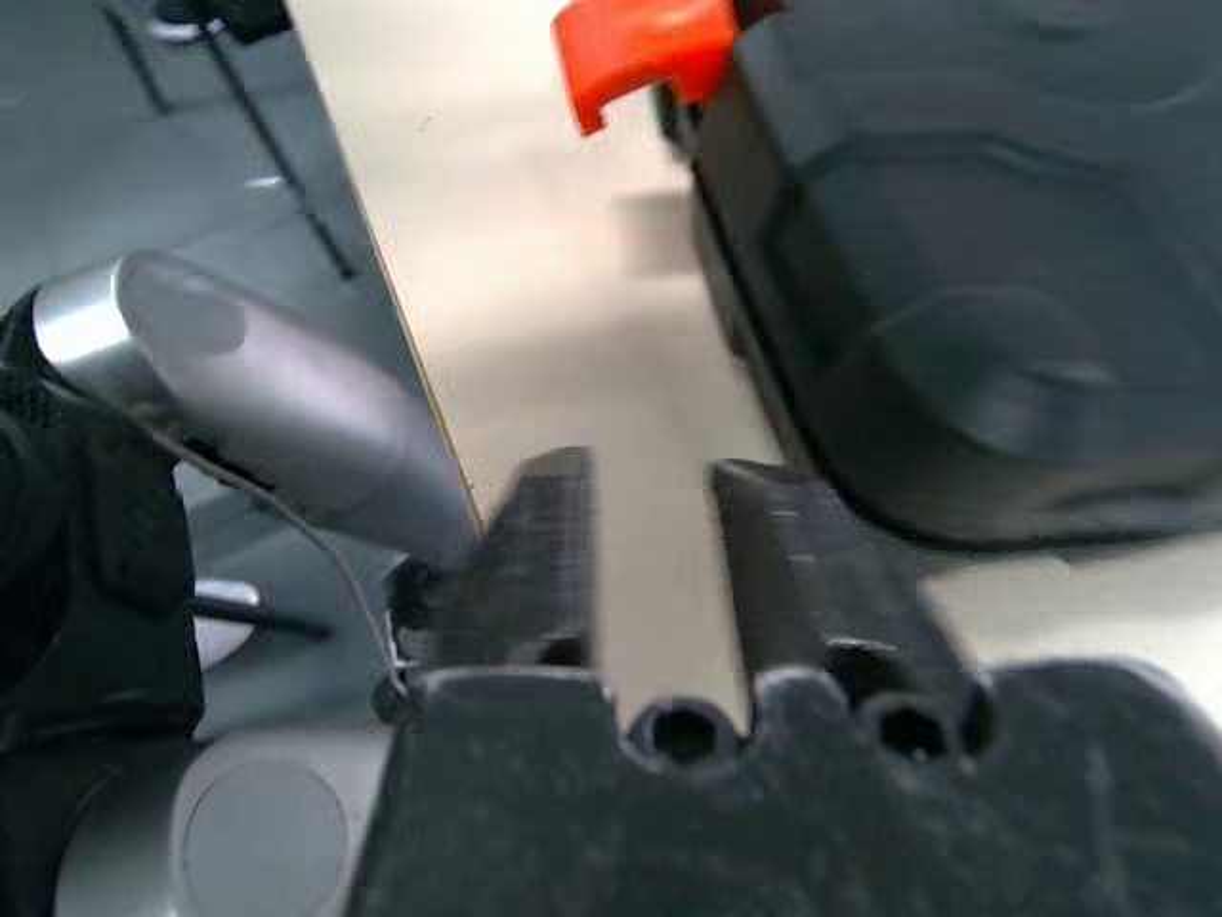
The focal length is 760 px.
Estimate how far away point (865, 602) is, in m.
0.08
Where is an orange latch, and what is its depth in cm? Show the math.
Position in the image: (621, 46)
Edges: (565, 71), (736, 30)
Size in pixels = √((736 − 565)² + (71 − 30)²) = 176 px
Physical size ≈ 3.7 cm
Depth = focal length × physical size / size in pixels = 760 × 3.7 / 176 = 16.0 cm
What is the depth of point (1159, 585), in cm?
15.7
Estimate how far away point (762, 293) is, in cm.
15.9
